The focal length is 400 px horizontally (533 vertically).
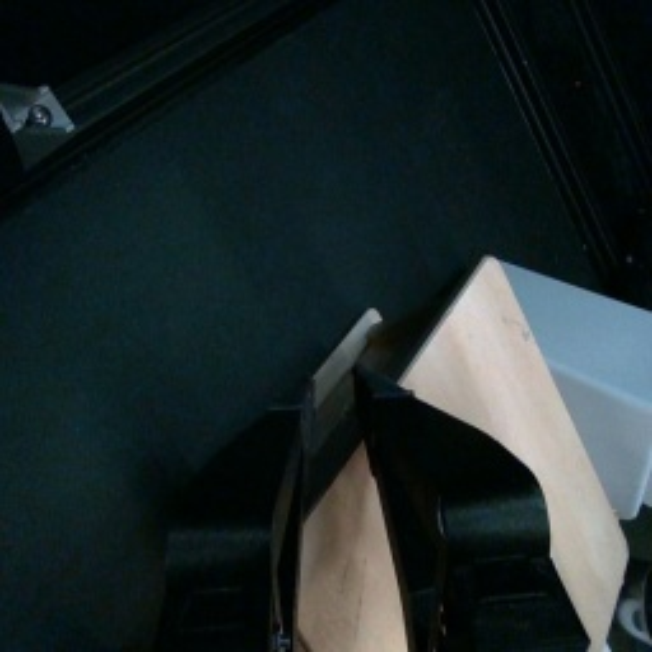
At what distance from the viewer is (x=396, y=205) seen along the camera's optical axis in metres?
0.267

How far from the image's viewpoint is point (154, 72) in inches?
7.68

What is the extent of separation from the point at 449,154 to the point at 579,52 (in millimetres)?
224

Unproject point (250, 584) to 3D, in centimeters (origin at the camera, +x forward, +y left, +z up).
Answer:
(6.9, 1.3, -3.4)

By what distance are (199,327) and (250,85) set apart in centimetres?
11.0

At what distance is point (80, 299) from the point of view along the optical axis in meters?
0.174

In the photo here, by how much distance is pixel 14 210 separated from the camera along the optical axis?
16.5 cm

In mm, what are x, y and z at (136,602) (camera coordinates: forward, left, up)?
(170, 82, -88)

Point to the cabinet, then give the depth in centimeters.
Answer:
(497,411), 16.2 centimeters

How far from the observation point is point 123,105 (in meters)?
0.188

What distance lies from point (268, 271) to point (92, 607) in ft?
0.454

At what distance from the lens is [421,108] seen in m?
0.290

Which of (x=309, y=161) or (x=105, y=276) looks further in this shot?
(x=309, y=161)

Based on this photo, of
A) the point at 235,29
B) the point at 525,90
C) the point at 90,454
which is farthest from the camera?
the point at 525,90

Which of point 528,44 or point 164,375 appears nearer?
point 164,375

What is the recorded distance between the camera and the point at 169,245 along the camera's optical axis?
7.63 inches

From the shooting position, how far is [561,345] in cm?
23.3

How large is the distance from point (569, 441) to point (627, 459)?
5.6 cm
